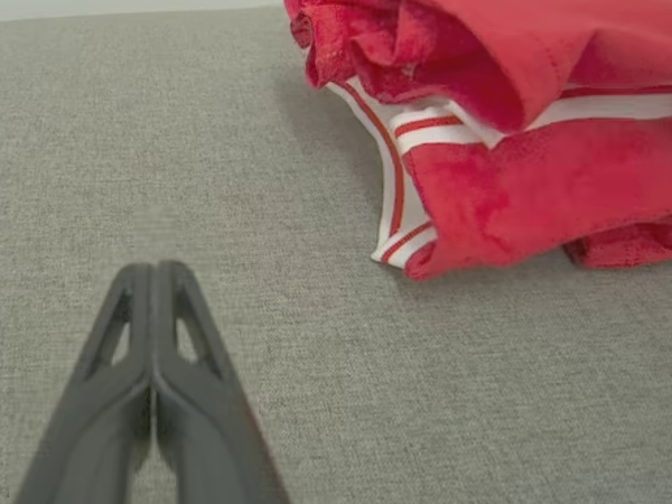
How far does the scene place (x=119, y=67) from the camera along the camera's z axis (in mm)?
345

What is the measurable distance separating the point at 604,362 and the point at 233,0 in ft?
1.714

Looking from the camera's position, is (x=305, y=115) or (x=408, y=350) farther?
(x=305, y=115)

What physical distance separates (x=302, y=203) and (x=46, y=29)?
25.4 centimetres

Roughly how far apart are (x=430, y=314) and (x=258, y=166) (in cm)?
9.8

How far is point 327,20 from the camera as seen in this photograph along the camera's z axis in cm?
25.0

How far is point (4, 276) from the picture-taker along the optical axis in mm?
207

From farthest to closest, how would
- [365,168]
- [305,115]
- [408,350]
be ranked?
1. [305,115]
2. [365,168]
3. [408,350]

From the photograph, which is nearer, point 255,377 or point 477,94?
point 255,377

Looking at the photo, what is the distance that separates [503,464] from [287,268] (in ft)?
0.299

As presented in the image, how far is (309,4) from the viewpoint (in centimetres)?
27.5

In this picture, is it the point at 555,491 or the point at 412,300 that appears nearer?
the point at 555,491

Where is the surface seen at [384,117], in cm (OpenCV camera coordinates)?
(1.7, -5.0, 25.1)

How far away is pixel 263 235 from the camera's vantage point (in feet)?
0.798

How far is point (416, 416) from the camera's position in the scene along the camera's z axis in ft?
0.655

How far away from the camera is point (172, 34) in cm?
39.3

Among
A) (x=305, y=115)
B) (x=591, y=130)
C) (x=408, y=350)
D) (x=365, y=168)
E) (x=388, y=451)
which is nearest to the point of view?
(x=388, y=451)

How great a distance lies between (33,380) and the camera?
0.181 metres

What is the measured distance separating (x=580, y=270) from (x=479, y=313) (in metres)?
0.048

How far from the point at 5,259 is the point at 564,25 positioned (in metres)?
0.195

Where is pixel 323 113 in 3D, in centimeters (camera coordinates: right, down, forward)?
(-0.7, -6.7, 32.0)

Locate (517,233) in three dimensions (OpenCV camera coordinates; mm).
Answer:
(55, -6, 218)

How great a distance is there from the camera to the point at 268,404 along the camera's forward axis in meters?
0.193
